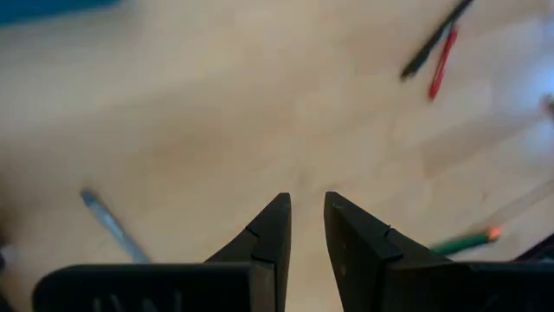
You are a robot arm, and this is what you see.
**Question:** Where along the depth axis is the surface at (166, 76), counting from the camera?
**Answer:** About 9.1 inches

**Question:** I need to know which is nearer the camera, the surface at (2, 126) or the surface at (437, 176).
**Answer:** The surface at (2, 126)

**Question:** So how far away from us is the surface at (165, 91) in this picture?
**Answer:** About 9.1 inches

**Question:** Which one is less deep in the scene, the surface at (235, 31) or the surface at (473, 227)?
**Answer:** The surface at (235, 31)

